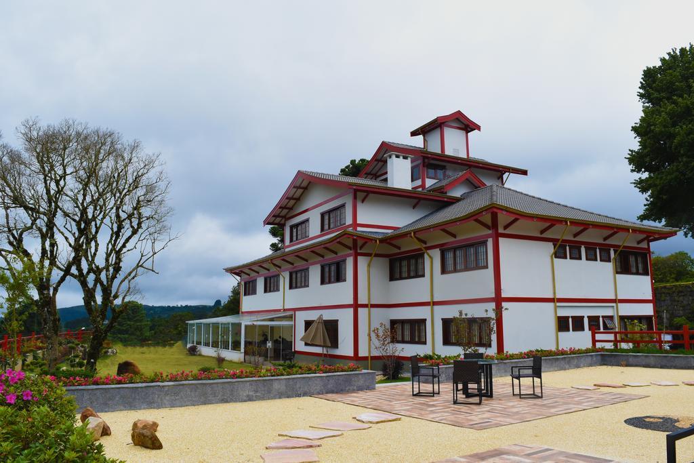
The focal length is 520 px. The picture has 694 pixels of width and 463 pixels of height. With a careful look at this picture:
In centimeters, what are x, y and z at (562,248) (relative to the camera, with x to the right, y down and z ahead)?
(845, 66, 2053)

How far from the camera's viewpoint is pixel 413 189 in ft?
88.0

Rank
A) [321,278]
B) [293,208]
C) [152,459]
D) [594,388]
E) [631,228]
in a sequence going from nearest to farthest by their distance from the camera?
[152,459], [594,388], [631,228], [321,278], [293,208]

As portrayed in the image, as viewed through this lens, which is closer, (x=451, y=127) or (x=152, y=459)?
(x=152, y=459)

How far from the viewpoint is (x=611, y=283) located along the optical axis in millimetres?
21828

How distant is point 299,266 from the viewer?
2870 centimetres

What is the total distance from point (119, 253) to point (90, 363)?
541cm

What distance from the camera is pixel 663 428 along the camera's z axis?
27.3ft

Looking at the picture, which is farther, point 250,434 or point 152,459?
point 250,434

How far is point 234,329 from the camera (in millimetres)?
34750

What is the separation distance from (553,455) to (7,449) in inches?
238

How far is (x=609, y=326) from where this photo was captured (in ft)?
70.4

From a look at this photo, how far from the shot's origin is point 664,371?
16438 millimetres

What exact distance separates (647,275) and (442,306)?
394 inches

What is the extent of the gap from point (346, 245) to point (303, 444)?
16.3 meters

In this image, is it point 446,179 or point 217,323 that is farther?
point 217,323

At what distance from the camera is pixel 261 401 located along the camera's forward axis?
1204 centimetres

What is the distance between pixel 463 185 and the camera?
88.8ft

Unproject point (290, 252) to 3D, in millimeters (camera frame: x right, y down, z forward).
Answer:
(-2967, 1102, 27484)

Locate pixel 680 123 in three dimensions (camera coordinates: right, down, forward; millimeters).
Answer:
(19422, -6283, 30562)

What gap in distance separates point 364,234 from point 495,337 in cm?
692

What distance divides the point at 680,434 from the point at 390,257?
20.5m

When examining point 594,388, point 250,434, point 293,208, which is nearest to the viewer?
point 250,434
